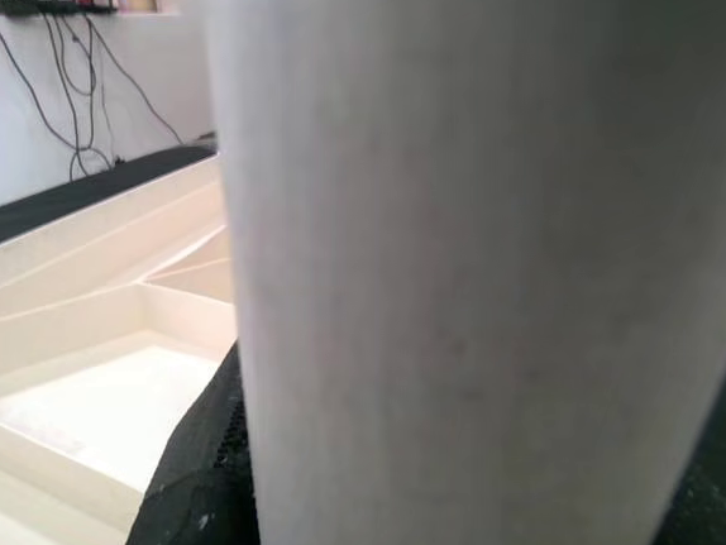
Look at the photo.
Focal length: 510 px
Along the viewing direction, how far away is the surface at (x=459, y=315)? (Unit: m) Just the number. 0.05
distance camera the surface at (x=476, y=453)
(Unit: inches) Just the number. 2
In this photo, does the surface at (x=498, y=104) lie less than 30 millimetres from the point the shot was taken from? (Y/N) N
